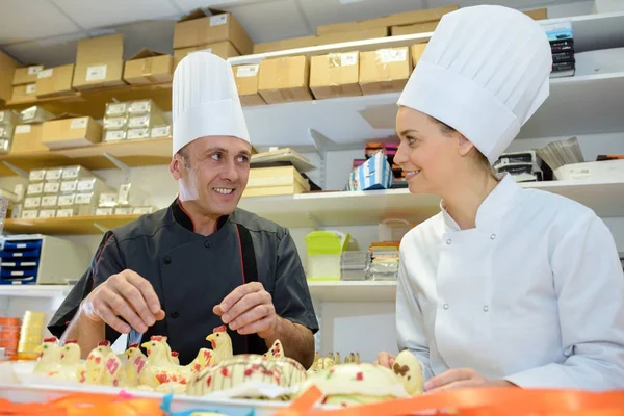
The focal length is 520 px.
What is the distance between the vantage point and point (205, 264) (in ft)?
4.96

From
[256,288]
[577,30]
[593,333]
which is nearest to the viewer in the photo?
[593,333]

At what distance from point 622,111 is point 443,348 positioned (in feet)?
6.16

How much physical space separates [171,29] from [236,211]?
204 centimetres

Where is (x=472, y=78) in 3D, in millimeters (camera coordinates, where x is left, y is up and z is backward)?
(-368, 296, -1191)

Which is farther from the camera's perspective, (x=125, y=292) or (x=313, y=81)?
(x=313, y=81)

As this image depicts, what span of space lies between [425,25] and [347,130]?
64 cm

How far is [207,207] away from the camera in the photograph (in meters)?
1.56

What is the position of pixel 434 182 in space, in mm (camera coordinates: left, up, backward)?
(-274, 57, -1169)

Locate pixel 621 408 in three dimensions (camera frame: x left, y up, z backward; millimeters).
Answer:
(-253, -164, -427)

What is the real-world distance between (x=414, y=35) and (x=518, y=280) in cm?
168

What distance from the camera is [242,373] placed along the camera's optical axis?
587mm

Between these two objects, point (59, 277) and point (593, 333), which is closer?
point (593, 333)

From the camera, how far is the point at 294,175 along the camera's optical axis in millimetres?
2514

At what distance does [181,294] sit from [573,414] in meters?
1.19

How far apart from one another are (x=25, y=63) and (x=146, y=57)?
51.9 inches

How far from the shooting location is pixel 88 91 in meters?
3.21

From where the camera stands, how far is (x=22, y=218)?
304cm

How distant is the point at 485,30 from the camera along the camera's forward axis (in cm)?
119

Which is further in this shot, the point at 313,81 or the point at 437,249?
the point at 313,81

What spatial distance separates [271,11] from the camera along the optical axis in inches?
120

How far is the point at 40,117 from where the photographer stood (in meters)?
3.27

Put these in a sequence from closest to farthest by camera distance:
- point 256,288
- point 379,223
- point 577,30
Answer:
point 256,288 < point 577,30 < point 379,223
